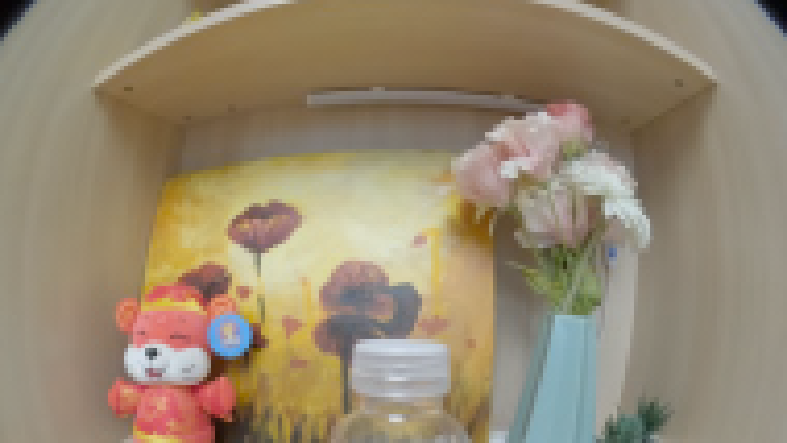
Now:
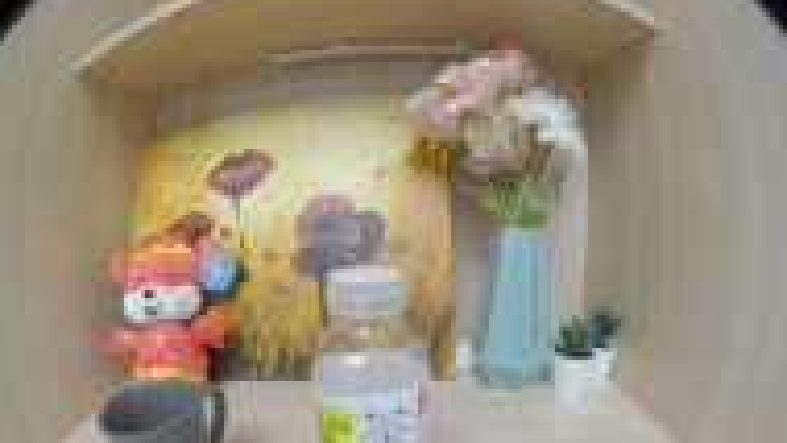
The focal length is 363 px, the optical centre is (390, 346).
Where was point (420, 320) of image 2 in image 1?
[454, 410]
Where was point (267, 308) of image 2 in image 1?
[283, 382]
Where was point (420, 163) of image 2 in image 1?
[463, 231]
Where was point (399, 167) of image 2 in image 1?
[440, 235]
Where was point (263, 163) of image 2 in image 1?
[289, 218]
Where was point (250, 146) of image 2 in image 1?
[277, 197]
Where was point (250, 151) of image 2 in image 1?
[276, 202]
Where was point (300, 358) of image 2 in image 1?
[316, 441]
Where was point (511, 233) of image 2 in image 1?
[563, 320]
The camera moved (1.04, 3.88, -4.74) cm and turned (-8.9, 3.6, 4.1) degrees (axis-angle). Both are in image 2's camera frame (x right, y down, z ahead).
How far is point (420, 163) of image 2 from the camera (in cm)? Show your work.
In image 1: (463, 231)
Lens distortion: too large to triangulate
Estimated depth ≈ 43.3 cm
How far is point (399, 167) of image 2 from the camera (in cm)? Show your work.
In image 1: (440, 235)
Lens distortion: too large to triangulate
Estimated depth ≈ 43.5 cm
